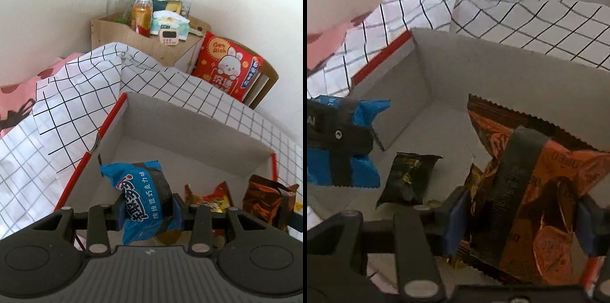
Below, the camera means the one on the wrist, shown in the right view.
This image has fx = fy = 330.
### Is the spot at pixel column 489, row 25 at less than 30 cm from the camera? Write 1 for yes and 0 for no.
0

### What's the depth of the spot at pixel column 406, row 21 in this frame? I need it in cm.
51.6 cm

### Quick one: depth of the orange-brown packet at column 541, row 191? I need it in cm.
11.5 cm

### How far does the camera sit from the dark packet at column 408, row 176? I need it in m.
0.320 m

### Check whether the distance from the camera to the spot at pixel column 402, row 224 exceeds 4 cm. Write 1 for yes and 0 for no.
1

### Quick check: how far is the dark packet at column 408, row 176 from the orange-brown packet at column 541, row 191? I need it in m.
0.219 m

